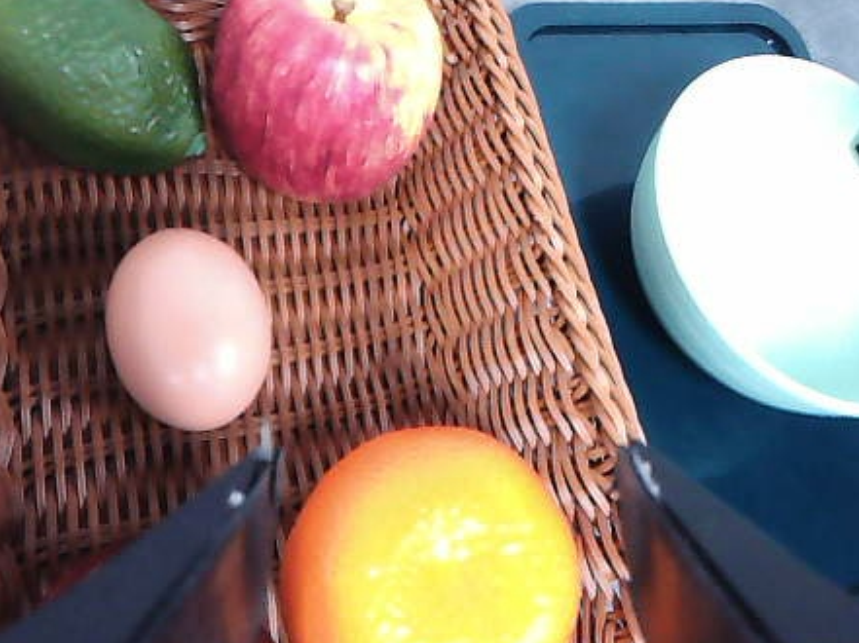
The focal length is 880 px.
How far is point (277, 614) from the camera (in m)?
0.25
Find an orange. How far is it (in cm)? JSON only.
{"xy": [433, 573], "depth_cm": 21.3}
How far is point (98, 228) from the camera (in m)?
0.28
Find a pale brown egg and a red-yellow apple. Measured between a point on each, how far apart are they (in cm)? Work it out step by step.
Pale brown egg: pixel (189, 328), depth ~ 23.9 cm
Red-yellow apple: pixel (328, 73), depth ~ 25.0 cm
Difference in the image plane ~ 8.0 cm
Depth difference = 25.0 - 23.9 = 1.1 cm
Distance = sqrt(difference in the image plane**2 + depth difference**2) = sqrt(8.0**2 + 1.1**2) = 8.1 cm
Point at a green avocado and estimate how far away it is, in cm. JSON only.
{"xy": [61, 47], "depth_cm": 24.5}
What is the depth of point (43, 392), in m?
0.26
